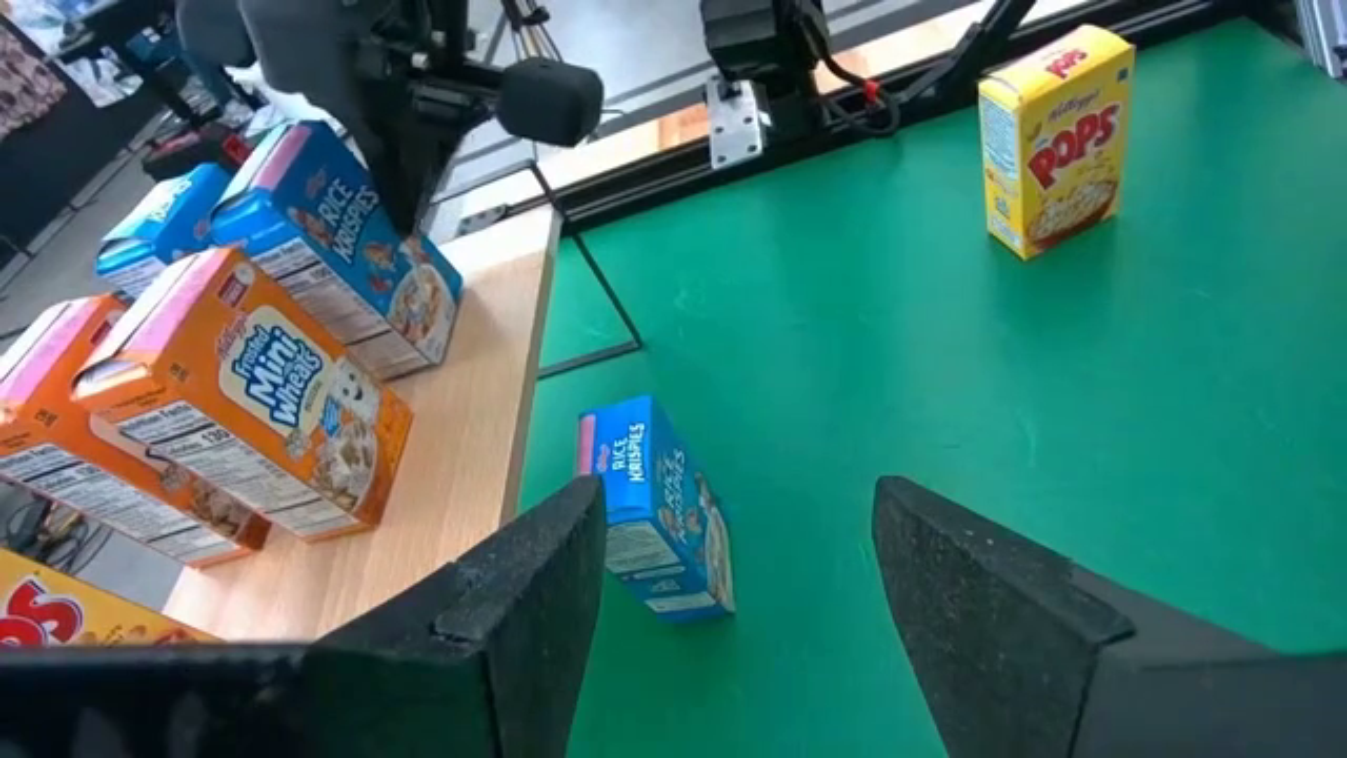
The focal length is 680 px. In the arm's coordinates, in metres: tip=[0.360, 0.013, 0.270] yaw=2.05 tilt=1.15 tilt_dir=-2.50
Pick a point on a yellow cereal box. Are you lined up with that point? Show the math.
Yellow cereal box: at (1055, 97)
Spot straight below the gripper: below the image
Error right in the image ≈ 0.168 m
Error up in the image ≈ 0.330 m
Image right, in the arm's axes = (cos(yaw), sin(yaw)) = (cos(2.05), sin(2.05)) = (-0.461, 0.887)
Image up, in the arm's axes = (-sin(yaw), cos(yaw)) = (-0.887, -0.461)
Move = error right × image right + error up × image up = 0.168 × (-0.461, 0.887) + 0.330 × (-0.887, -0.461) = (-0.370, -0.003) m
Target = tip + move = (0.360, 0.013) + (-0.370, -0.003) = (-0.010, 0.010) m
Distance to move = √((-0.370)² + (-0.003)²) = 0.370 m
Lined up (within 0.02 m)? 0.370 ≥ 0.02, so no
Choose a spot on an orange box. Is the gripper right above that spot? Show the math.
Orange box: at (68, 455)
Spot straight below the gripper: below the image
Error right in the image ≈ -0.286 m
Error up in the image ≈ 0.108 m
Image right, in the arm's axes = (cos(yaw), sin(yaw)) = (cos(2.05), sin(2.05)) = (-0.461, 0.887)
Image up, in the arm's axes = (-sin(yaw), cos(yaw)) = (-0.887, -0.461)
Move = error right × image right + error up × image up = -0.286 × (-0.461, 0.887) + 0.108 × (-0.887, -0.461) = (0.036, -0.303) m
Target = tip + move = (0.360, 0.013) + (0.036, -0.303) = (0.396, -0.290) m
Distance to move = √(0.036² + (-0.303)²) = 0.305 m
Lined up (within 0.02 m)? 0.305 ≥ 0.02, so no
